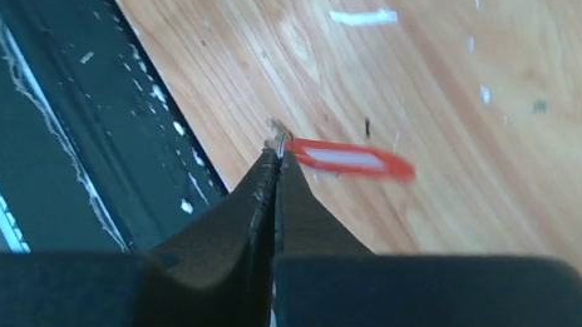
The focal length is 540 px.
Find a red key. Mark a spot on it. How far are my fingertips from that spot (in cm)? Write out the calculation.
Where the fingertips would meet: pixel (278, 161), depth ≈ 14.9 cm
Red key: pixel (350, 159), depth ≈ 27.4 cm
Ahead = object depth − fingertip depth = 27.4 − 14.9 = 12.5 cm
Right of the fingertips ≈ 3.2 cm
Down from the fingertips ≈ 1.5 cm
Distance = √(ahead² + right² + down²) = √(12.5² + 3.2² + 1.5²) = 13.0 cm
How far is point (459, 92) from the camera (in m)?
0.264
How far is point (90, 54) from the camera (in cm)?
31.1
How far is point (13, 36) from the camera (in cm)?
32.2
